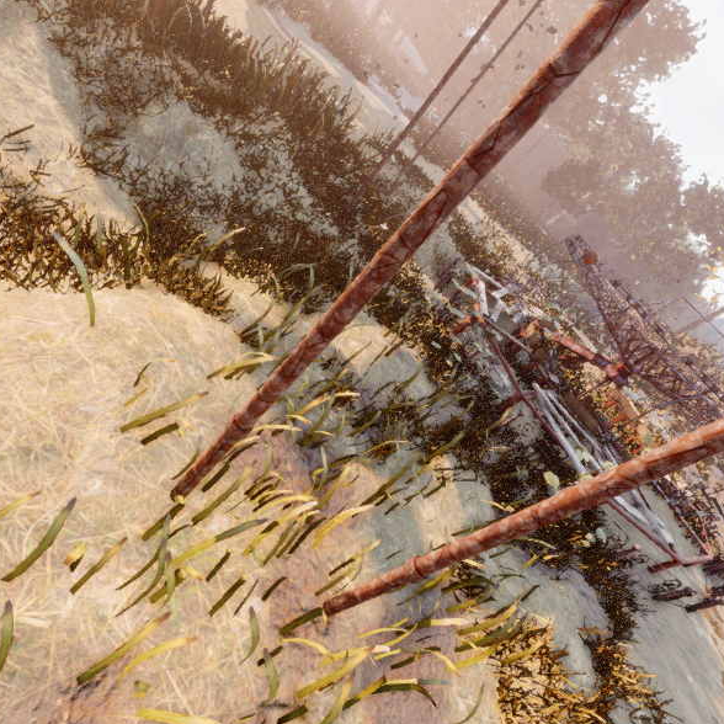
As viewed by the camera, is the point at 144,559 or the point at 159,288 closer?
the point at 144,559

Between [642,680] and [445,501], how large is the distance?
5278mm

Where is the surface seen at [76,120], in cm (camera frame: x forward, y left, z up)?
(686, 504, 429)

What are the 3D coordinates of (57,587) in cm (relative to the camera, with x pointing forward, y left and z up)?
(302, 230, -170)

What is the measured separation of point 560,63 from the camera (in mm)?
1629

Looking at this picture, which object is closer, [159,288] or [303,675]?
[303,675]

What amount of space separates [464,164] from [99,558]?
4.02 metres

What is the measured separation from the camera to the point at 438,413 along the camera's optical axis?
9.12 meters

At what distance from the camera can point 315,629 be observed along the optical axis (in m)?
4.18

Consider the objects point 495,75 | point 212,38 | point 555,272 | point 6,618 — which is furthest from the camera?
point 495,75

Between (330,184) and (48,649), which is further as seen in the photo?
(330,184)

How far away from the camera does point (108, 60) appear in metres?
7.16

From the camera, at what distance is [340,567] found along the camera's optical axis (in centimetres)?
482

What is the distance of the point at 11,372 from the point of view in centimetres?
378

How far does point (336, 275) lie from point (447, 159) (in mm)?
25294

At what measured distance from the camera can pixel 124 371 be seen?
446 cm

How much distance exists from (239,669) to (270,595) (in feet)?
2.37

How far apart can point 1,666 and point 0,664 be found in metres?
0.05

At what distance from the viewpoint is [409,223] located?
214cm

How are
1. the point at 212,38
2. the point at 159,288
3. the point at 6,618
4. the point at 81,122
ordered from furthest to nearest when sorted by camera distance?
the point at 212,38 → the point at 81,122 → the point at 159,288 → the point at 6,618

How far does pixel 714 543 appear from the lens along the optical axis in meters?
15.2

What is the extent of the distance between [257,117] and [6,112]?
17.7ft

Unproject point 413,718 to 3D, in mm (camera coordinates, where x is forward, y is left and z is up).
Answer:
(4629, -586, -4081)
